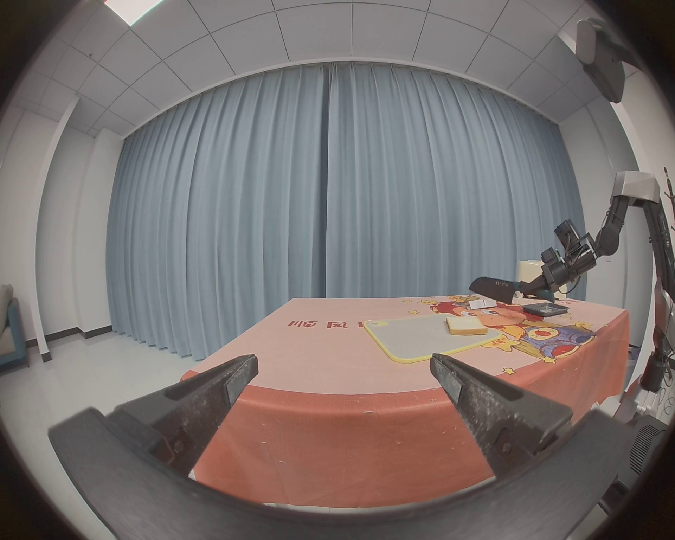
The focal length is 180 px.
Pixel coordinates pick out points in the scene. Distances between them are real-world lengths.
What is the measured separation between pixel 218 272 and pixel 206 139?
128.2cm

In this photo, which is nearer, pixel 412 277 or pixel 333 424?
pixel 333 424

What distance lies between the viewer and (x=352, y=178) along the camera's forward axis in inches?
46.79

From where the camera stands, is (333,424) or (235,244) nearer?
(333,424)

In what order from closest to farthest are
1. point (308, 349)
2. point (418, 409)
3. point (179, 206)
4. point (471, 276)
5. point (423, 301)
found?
point (418, 409)
point (308, 349)
point (423, 301)
point (471, 276)
point (179, 206)

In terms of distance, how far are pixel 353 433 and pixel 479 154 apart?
74.51 inches

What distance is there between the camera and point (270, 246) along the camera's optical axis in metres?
1.241

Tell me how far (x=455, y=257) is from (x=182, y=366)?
7.877 ft

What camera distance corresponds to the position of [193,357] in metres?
1.294

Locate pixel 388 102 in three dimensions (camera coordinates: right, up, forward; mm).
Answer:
(426, 1377, 1157)

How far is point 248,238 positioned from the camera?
1.269 meters

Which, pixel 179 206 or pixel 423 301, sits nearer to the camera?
pixel 423 301

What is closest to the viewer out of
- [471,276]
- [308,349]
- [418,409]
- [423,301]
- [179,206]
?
[418,409]

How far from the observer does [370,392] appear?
0.182 metres

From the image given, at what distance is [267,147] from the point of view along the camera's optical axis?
118.8 centimetres

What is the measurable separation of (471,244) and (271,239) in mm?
1472

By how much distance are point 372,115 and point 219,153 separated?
1.319 m

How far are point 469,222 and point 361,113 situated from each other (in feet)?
3.935

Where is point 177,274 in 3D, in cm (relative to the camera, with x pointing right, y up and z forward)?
(-142.2, -5.8, 130.4)

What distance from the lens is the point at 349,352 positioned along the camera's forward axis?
28.5 centimetres

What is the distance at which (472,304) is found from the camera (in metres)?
0.478

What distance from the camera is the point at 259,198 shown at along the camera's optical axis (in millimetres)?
1225

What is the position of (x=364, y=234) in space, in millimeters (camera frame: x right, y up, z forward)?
(185, 229, 1211)
